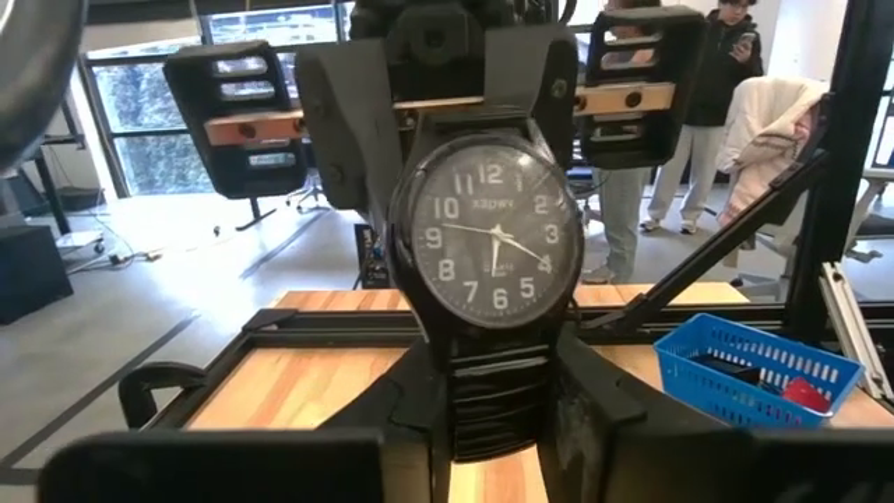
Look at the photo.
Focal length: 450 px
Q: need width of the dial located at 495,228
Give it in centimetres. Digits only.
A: 3.0
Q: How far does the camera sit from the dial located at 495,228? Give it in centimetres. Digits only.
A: 8.0
